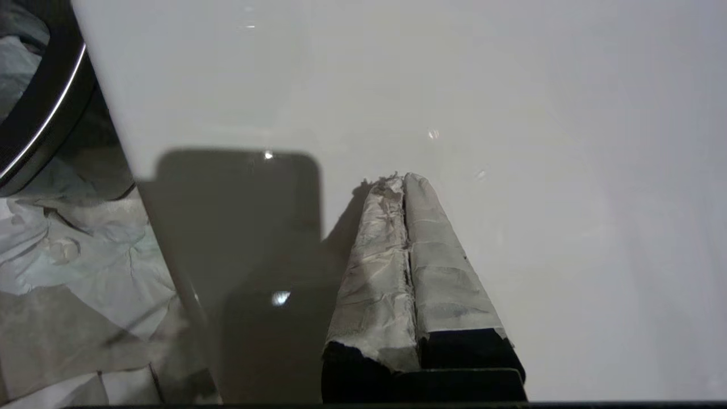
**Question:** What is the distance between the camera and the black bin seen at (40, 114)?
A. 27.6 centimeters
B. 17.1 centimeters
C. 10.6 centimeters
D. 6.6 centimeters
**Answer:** A

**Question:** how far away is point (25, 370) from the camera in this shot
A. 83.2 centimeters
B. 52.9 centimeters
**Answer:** B

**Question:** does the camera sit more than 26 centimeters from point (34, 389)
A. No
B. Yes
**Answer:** B

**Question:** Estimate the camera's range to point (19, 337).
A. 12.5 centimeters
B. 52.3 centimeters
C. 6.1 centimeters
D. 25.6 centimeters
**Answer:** B

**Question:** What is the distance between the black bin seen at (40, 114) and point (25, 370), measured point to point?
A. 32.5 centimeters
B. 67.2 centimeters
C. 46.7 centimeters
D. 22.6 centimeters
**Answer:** C

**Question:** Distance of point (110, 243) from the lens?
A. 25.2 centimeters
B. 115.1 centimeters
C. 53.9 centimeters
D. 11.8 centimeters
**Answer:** C

